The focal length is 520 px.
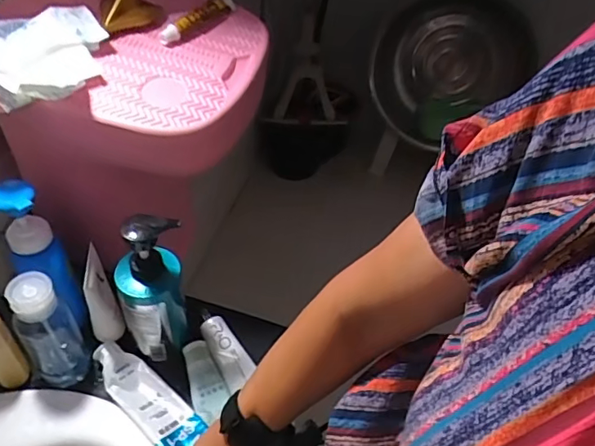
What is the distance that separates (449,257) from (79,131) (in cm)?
41.7

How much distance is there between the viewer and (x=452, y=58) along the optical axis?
2.195 meters

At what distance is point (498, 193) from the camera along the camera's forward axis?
27.7 centimetres

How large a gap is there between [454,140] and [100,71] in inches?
15.95

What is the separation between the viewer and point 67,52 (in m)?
0.560

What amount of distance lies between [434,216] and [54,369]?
499mm

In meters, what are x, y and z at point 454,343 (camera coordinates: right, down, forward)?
(0.096, 0.074, 0.320)

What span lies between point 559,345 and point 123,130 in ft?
1.468

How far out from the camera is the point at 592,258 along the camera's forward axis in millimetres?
221

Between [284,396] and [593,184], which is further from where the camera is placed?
[284,396]

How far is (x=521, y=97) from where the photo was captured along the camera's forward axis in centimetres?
26.2

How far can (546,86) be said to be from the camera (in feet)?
0.824

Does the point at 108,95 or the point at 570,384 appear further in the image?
the point at 108,95

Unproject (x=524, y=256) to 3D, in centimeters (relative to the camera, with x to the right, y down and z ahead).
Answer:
(10.6, 1.5, 24.6)

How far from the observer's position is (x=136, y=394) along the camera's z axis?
621 millimetres

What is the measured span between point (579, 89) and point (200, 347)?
0.539 m

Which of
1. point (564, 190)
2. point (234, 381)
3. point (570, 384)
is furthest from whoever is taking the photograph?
point (234, 381)

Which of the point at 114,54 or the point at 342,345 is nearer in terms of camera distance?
the point at 342,345

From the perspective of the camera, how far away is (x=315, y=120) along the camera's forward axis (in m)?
2.073

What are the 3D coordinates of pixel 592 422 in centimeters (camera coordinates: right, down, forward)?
(11.6, 7.9, 20.7)

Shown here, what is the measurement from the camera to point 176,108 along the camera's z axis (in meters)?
0.547

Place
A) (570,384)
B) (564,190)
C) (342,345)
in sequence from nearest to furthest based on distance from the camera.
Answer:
(570,384) → (564,190) → (342,345)

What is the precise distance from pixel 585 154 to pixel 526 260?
0.054 meters
